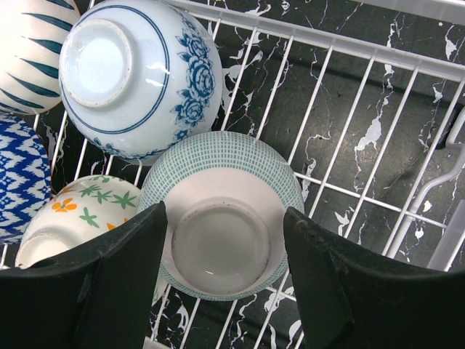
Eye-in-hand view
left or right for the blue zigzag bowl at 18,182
left
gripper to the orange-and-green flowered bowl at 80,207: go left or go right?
left
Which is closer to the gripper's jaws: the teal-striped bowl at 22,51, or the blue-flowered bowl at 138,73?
the blue-flowered bowl
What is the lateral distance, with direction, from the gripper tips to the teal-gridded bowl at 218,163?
left by 0.3cm
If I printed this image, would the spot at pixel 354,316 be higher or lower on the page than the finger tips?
lower
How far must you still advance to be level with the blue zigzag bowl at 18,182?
4.8cm
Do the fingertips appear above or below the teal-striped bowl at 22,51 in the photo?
below
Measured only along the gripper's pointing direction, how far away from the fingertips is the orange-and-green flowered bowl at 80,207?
2.1cm
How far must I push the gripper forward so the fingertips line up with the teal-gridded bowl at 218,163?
1.9cm
